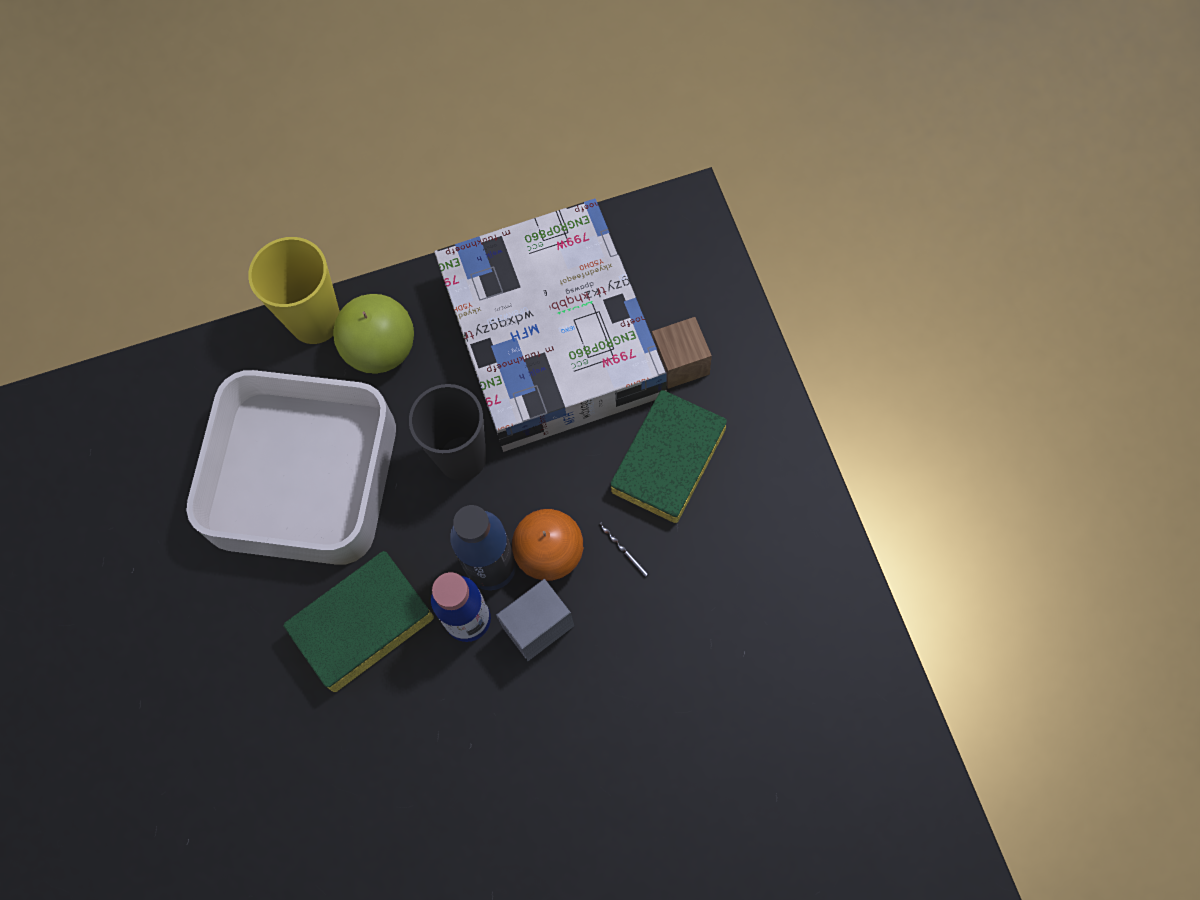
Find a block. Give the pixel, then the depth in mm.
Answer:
(536, 619), 1132 mm

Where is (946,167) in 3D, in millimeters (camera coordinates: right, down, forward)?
(573, -467, 2103)

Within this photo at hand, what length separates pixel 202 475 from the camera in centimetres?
120.7

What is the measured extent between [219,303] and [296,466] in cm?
91.6

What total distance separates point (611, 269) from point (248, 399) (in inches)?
15.22

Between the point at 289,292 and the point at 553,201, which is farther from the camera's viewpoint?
the point at 553,201

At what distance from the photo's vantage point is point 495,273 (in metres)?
1.25

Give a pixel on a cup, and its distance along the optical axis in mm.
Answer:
(450, 428), 1232 mm

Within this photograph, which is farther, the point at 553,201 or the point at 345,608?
the point at 553,201

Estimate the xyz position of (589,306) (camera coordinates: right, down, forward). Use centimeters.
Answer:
(-1.0, -14.0, 123.7)

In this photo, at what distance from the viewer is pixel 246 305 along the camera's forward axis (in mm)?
2067

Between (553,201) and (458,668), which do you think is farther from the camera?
(553,201)

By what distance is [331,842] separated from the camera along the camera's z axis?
3.699 ft

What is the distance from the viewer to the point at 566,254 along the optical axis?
125.8 cm

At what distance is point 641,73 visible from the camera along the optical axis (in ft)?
7.19

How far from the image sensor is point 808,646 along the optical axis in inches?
46.10

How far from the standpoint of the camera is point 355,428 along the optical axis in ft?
4.14

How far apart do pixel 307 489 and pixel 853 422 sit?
0.98m

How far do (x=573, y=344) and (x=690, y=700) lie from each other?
1.157ft
